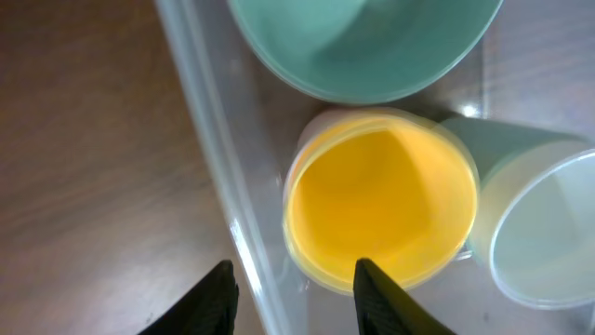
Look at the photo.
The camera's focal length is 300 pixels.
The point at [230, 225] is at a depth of 24.2 cm.
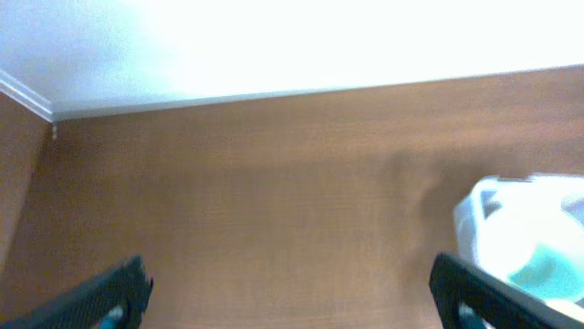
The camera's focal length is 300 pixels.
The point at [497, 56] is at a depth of 52.0 cm.
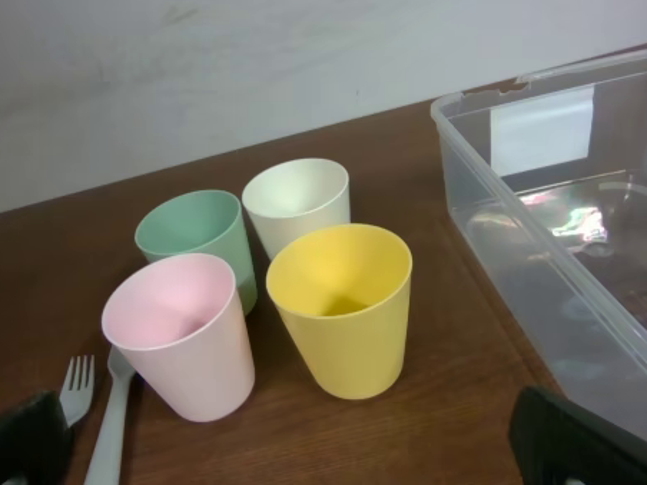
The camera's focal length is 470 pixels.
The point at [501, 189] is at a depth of 27.5 cm.
